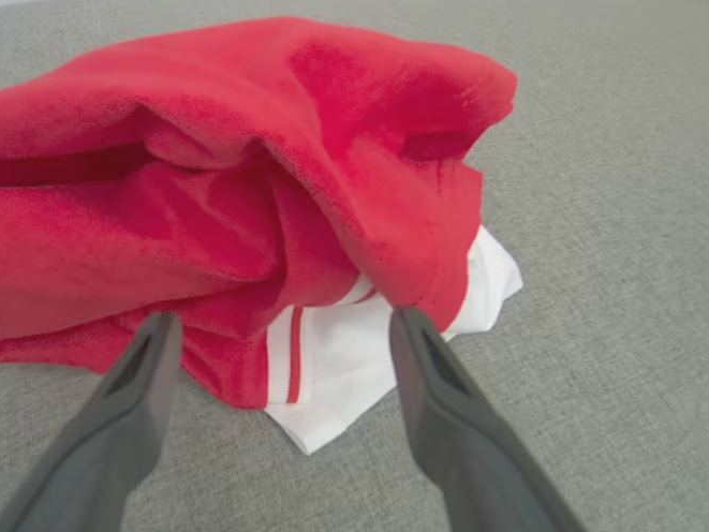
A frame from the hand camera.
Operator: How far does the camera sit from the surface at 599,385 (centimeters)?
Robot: Roughly 21.6 centimeters from the viewpoint.
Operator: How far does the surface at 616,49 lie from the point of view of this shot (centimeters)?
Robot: About 43.1 centimeters.
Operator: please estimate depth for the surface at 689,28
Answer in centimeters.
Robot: The camera is 50.7 centimeters from the surface at 689,28.
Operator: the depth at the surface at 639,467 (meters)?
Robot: It's 0.199 meters away.
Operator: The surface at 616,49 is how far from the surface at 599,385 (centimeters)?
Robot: roughly 30.8 centimeters
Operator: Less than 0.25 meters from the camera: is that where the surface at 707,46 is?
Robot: No
